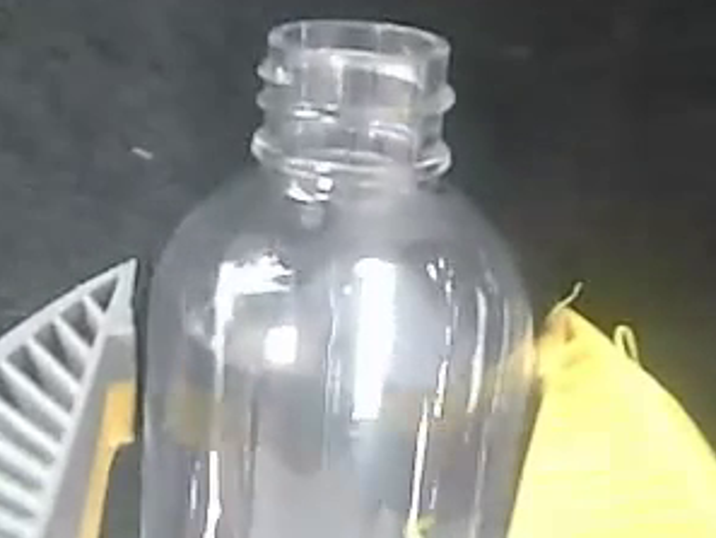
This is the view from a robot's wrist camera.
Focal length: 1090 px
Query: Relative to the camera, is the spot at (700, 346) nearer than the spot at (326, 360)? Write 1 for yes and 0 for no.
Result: 0
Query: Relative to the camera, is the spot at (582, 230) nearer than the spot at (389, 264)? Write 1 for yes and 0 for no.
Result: 0
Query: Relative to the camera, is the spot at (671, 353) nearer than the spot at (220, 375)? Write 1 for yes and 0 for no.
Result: 0
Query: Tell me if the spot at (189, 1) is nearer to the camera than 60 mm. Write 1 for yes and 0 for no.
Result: 0
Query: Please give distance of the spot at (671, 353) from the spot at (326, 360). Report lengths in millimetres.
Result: roughly 50 mm
